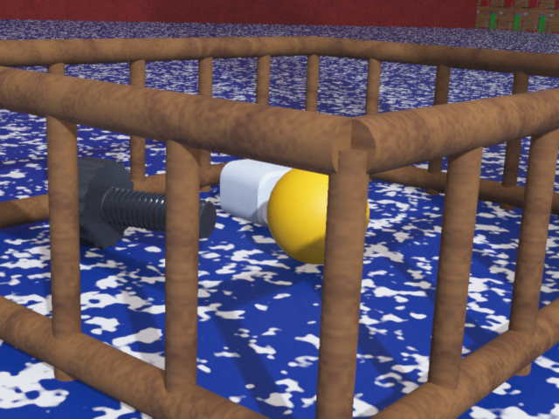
Which one is deeper in the image, the surface at (359, 394) or the bolt near (122, 205)?
1: the bolt near (122, 205)
2: the surface at (359, 394)
Answer:
1
The surface at (391, 1) — depth?
1: 4.009 m
2: 6.308 m
Answer:
1
How far does the camera sit from the surface at (365, 312)?
1: 0.292 m
2: 0.111 m
3: 0.475 m
4: 0.180 m
Answer:
1
Quick one: depth of the surface at (352, 154)?
1: 0.084 m
2: 0.154 m
Answer:
2
If I'm looking through this camera, how far away is the surface at (196, 1)?
1: 3.377 m
2: 0.760 m
3: 1.602 m
4: 0.361 m
Answer:
1
Work out whether the surface at (499, 345) or the surface at (123, 189) is the more distant one.
1: the surface at (499, 345)
2: the surface at (123, 189)
Answer:
2
Please estimate how far the surface at (499, 345) lies from the surface at (352, 154).
1: 0.186 m
2: 0.329 m
3: 0.105 m
Answer:
3
